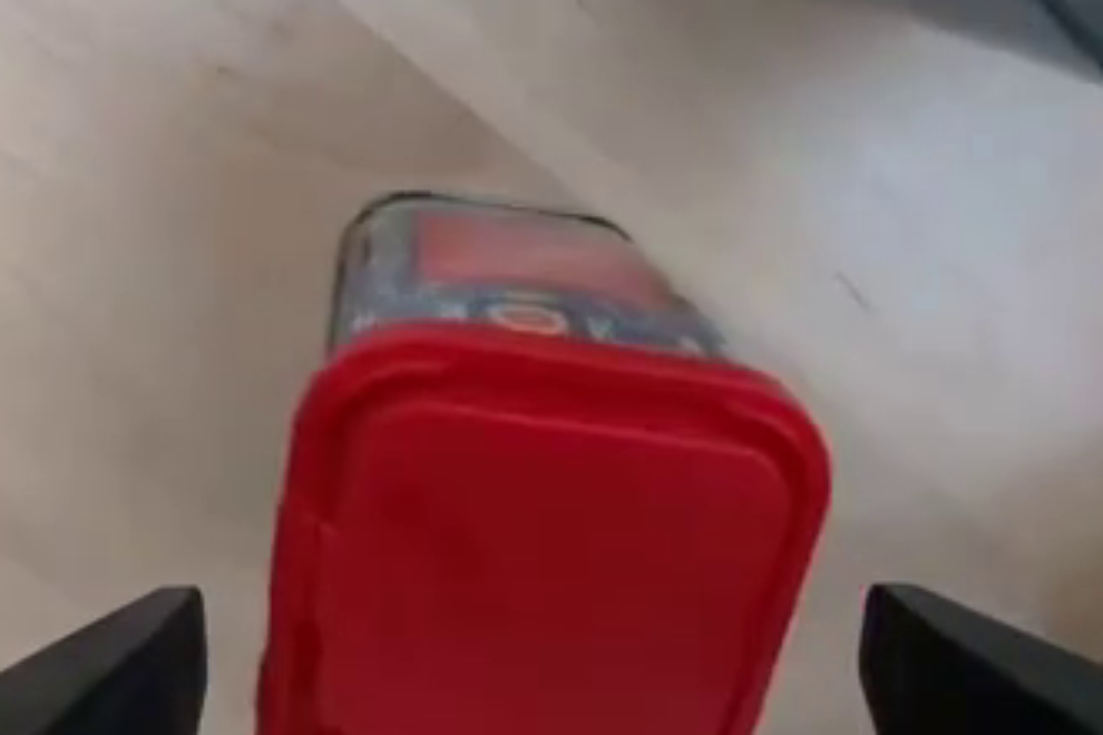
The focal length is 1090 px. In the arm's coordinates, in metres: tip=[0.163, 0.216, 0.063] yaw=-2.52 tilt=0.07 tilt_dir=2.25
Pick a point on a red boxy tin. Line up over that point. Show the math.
Red boxy tin: at (546, 526)
Spot straight below the gripper: (541, 629)
Error right in the picture ~ -0.001 m
Error up in the picture ~ 0.017 m
Picture right, in the arm's axes = (cos(yaw), sin(yaw)) = (cos(-2.52), sin(-2.52)) = (-0.813, -0.582)
Picture up, in the arm's axes = (-sin(yaw), cos(yaw)) = (0.582, -0.813)
Move = error right * picture right + error up * picture up = -0.001 * (-0.813, -0.582) + 0.017 * (0.582, -0.813) = (0.011, -0.013) m
Goal = tip + move = (0.163, 0.216) + (0.011, -0.013) = (0.174, 0.203) m
Distance to move = sqrt(0.011**2 + (-0.013)**2) = 0.017 m
Lined up to begin with (within 0.02 m)? 0.017 < 0.02, so yes
